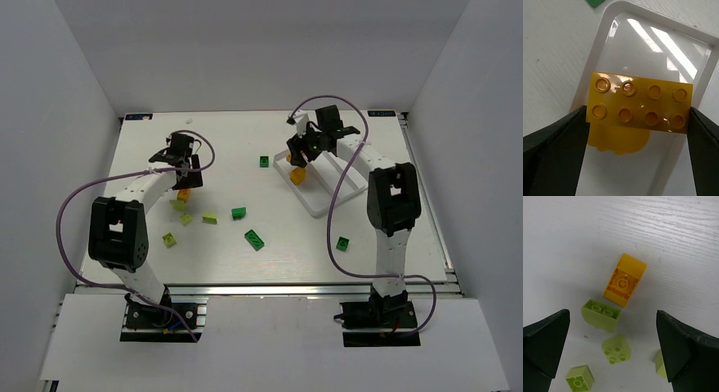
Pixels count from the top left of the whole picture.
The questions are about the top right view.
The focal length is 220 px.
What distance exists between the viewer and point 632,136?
0.630 ft

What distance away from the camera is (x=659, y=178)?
22.8cm

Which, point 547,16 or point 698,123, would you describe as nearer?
point 698,123

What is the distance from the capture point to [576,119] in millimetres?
120

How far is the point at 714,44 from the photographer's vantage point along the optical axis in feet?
0.628

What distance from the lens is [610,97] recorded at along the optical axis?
0.456 ft

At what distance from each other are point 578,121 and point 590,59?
9.2cm

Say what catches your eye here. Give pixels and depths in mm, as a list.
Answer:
- tray (715,50): 193 mm
- orange brick (640,109): 137 mm

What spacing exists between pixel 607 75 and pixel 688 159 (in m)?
0.137

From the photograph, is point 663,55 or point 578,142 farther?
point 663,55

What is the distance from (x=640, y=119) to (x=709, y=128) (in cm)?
4.8

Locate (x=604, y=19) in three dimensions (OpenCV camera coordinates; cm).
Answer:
(-1.4, -6.8, 19.2)

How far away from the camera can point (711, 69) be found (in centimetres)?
19.1

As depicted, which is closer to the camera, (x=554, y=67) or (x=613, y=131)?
(x=613, y=131)

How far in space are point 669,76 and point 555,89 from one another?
11.5 cm

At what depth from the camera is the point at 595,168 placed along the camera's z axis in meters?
0.236

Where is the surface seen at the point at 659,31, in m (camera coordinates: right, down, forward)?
(0.037, -0.064, 0.205)

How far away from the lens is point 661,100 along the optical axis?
136 millimetres
